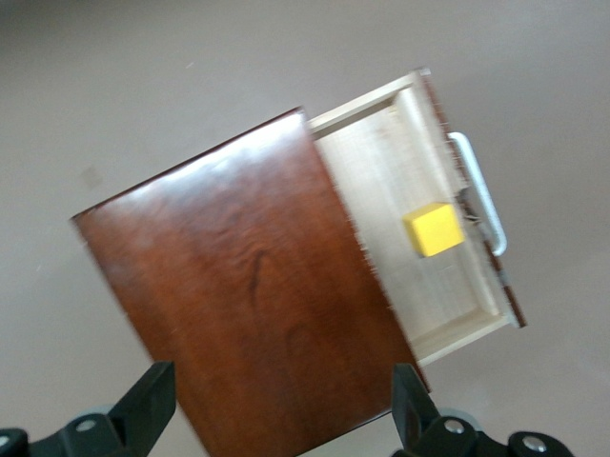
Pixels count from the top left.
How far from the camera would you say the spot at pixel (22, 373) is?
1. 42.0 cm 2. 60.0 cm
2.
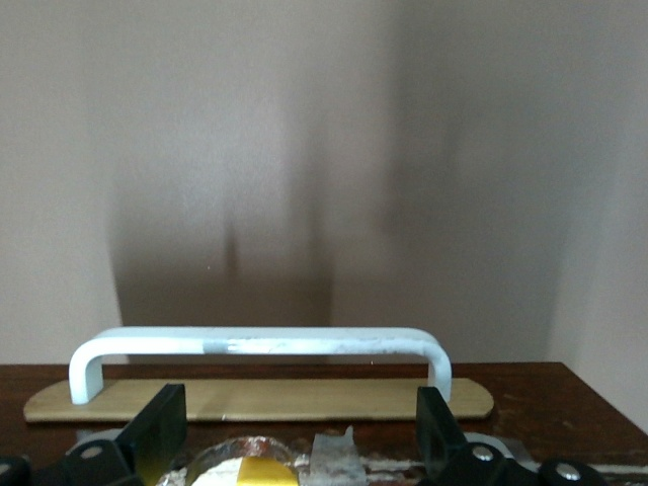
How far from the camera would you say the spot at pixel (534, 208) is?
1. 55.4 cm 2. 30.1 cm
2.
